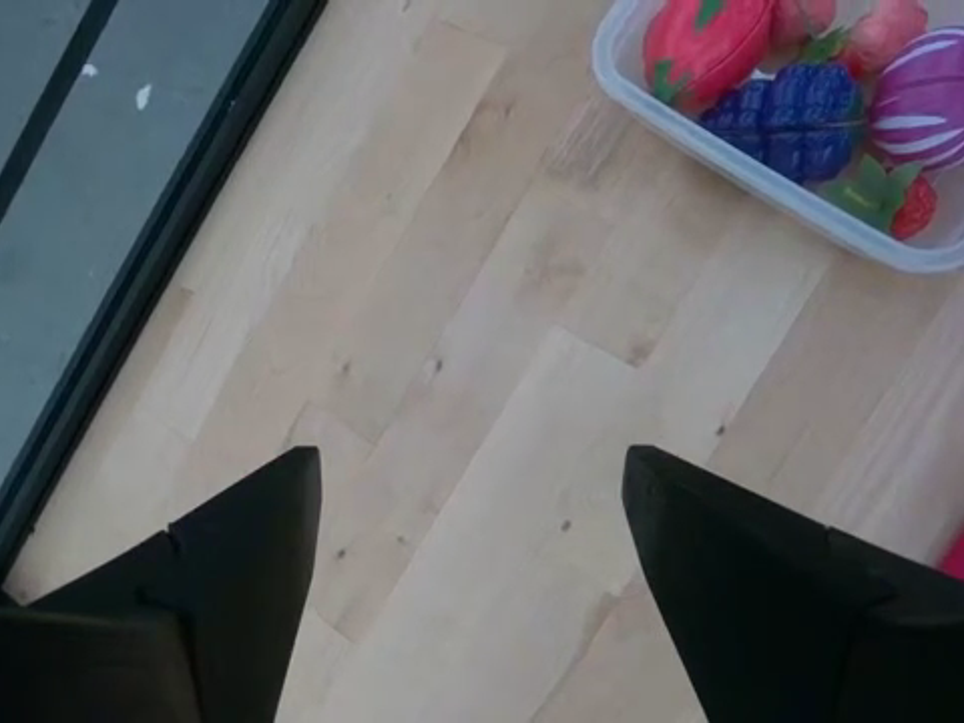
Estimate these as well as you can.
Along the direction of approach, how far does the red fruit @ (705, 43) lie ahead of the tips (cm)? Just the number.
20.6
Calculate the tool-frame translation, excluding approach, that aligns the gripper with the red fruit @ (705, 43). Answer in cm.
right by 11.0, up by 9.1
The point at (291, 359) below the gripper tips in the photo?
no
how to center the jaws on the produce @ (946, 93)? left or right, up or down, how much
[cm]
right by 19.2, up by 7.0
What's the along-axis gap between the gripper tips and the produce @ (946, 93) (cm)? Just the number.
17.3
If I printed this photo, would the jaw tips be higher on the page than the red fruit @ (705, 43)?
no
